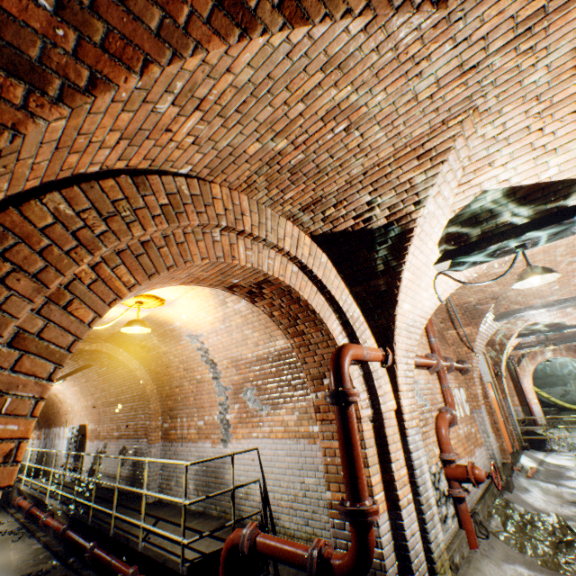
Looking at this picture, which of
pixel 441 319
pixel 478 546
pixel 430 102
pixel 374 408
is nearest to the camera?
pixel 430 102

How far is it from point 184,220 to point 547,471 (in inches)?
485

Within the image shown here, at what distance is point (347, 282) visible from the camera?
399cm

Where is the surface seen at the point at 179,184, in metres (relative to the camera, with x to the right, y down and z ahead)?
(-0.86, -0.82, 2.28)

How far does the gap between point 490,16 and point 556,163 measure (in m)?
1.71

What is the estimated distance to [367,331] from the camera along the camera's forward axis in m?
3.97

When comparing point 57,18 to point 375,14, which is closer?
point 57,18

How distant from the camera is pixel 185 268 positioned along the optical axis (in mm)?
2406

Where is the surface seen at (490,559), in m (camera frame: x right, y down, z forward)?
(2.92, 3.93, 4.17)

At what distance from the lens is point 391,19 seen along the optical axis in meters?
1.67

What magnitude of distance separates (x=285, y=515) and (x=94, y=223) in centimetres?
518

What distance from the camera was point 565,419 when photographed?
16.7 m

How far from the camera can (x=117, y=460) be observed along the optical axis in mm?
9102

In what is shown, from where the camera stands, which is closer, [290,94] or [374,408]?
[290,94]

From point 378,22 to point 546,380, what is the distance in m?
32.8

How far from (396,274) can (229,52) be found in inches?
115

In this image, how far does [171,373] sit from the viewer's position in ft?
24.0

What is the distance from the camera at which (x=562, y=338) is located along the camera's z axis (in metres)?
13.7

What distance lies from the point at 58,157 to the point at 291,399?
4.60 meters

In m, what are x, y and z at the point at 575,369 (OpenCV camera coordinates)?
(22.53, 6.38, 22.56)

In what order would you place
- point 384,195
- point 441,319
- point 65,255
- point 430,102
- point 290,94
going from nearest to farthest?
point 65,255, point 290,94, point 430,102, point 384,195, point 441,319

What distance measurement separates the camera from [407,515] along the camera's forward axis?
3.31m

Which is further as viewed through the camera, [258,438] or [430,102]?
[258,438]
